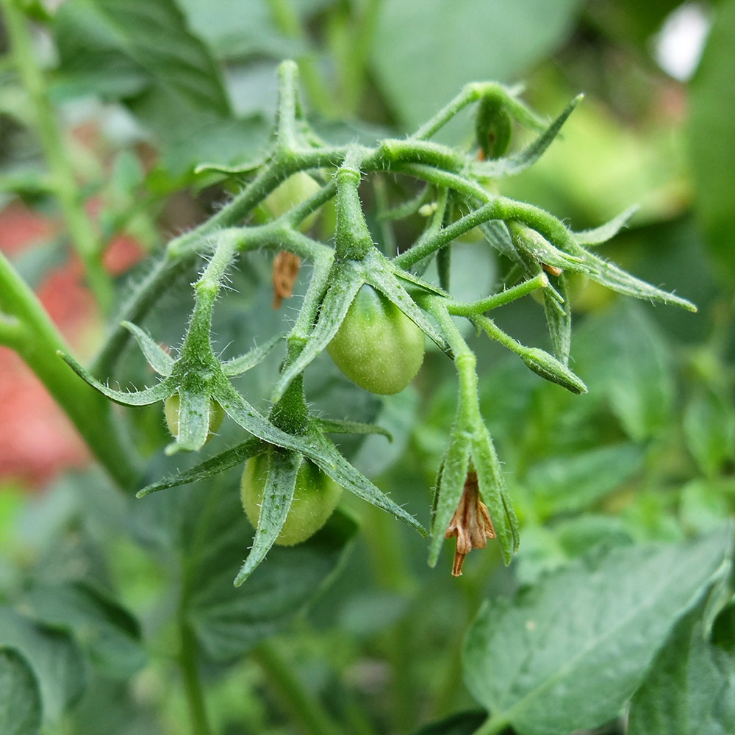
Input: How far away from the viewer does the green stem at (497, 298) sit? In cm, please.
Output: That's 13.3 centimetres.
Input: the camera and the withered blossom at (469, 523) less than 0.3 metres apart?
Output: yes
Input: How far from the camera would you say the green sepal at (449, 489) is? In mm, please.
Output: Approximately 132 millimetres.
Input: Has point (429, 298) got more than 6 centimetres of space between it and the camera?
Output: yes
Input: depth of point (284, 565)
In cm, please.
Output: It's roughly 18.4 centimetres from the lens.
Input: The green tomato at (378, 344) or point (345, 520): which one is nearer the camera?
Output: The green tomato at (378, 344) is nearer.
